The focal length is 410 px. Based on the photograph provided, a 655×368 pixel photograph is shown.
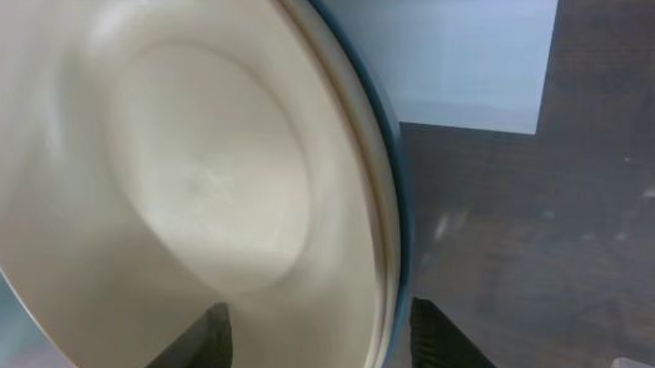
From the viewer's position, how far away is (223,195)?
0.189 metres

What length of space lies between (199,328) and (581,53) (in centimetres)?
13.6

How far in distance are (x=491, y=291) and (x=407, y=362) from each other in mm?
102

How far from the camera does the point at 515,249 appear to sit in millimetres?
155

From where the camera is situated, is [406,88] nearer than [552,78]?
No

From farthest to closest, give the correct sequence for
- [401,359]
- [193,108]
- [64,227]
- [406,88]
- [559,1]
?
[64,227]
[193,108]
[406,88]
[559,1]
[401,359]

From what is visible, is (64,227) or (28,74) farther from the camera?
(64,227)

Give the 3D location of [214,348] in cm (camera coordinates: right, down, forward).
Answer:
(-2.2, 3.2, 8.0)

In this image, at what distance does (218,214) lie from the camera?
0.194 m

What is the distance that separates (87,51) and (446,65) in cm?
16.2

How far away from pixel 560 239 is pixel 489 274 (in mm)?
29

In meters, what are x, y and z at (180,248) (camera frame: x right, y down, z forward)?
(-0.077, 0.034, 0.211)

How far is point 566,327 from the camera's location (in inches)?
6.08

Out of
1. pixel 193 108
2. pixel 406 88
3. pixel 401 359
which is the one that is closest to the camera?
pixel 401 359

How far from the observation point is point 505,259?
158 millimetres

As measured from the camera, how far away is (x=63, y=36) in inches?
7.01

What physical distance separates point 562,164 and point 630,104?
2.6cm

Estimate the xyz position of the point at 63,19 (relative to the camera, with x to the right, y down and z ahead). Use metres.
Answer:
(-0.117, -0.073, 0.172)

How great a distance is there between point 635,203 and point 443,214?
0.061m

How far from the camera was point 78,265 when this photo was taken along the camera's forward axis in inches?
8.16

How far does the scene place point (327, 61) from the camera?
96mm

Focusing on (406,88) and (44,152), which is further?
(44,152)

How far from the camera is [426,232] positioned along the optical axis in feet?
0.558
